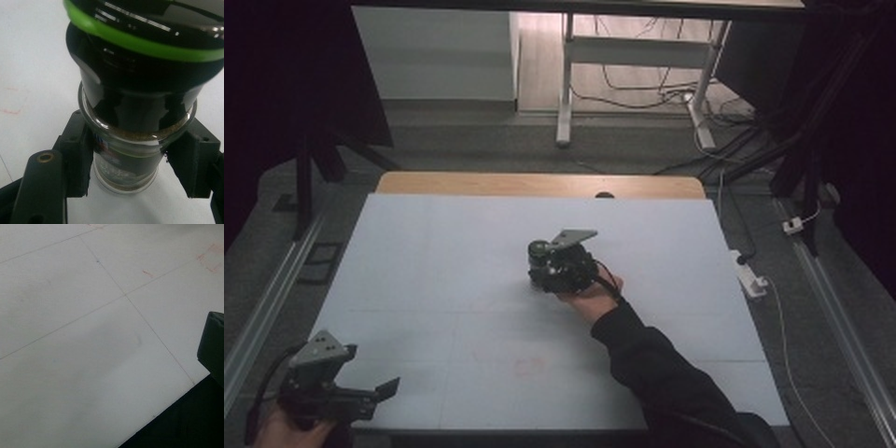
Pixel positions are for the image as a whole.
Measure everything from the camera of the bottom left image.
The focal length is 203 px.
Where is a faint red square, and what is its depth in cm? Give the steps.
Position in the image: (213, 257)
Edge pixels: (207, 250), (221, 266)
Size in pixels = sqrt((221 - 207)^2 + (266 - 250)^2) = 21 px
Real size ≈ 2.7 cm
Depth = focal length * real size / size in pixels = 203 * 2.7 / 21 = 26.1 cm
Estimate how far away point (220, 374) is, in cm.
7.8
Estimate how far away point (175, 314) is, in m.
0.21
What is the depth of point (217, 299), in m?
0.23
